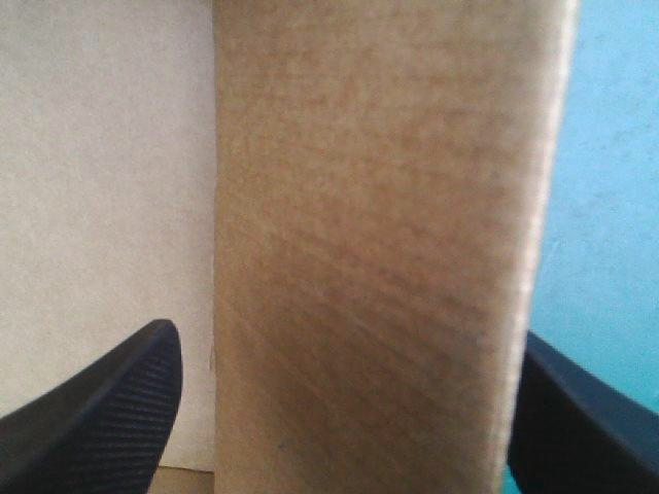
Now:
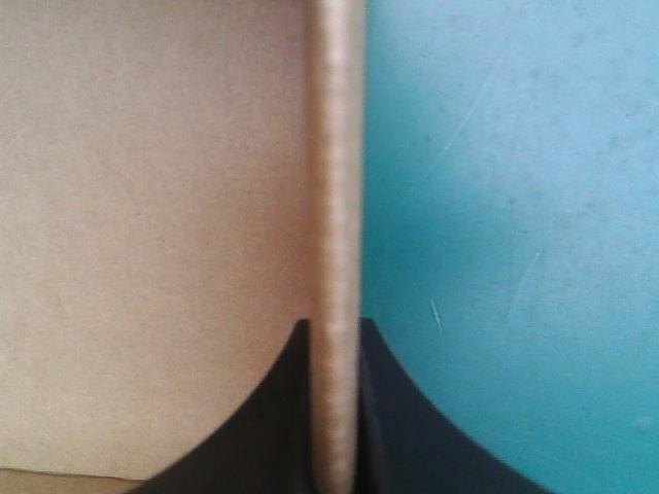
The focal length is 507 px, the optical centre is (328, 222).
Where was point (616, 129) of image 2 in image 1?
[619, 124]
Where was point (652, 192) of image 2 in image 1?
[654, 181]
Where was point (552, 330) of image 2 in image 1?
[572, 314]
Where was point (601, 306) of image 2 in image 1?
[615, 288]
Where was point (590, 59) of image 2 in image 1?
[592, 63]
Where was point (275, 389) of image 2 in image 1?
on the gripper
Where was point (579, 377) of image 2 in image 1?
[599, 356]
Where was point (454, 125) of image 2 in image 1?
hidden
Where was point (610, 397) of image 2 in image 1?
[628, 373]
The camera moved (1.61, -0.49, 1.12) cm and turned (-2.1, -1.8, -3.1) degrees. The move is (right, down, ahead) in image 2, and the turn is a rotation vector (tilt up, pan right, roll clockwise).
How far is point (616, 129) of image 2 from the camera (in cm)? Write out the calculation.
Match in image 1: (619, 124)
Lens distortion: small
Without the rotation = (619, 124) rotated by (2.1, 1.8, 3.1) degrees = (648, 119)
Parallax in x = 648 - 616 = 32 px
Pixels from centre = 648 - 328 = 320 px
Depth = (focal length * move right - pixels from centre * move ahead) / parallax = (507 * 1.61 - 320 * 1.12) / 32 = (816.27 - 358.4) / 32 = 457.87 / 32 = 14.3 cm
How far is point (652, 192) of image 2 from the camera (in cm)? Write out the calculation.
Match in image 1: (654, 181)
Lens distortion: small
Without the rotation = (654, 181) rotated by (2.1, 1.8, 3.1) degrees = (680, 180)
Parallax in x = 680 - 652 = 28 px
Pixels from centre = 680 - 328 = 352 px
Depth = (focal length * move right - pixels from centre * move ahead) / parallax = (507 * 1.61 - 352 * 1.12) / 28 = (816.27 - 394.24) / 28 = 422.03 / 28 = 15.1 cm
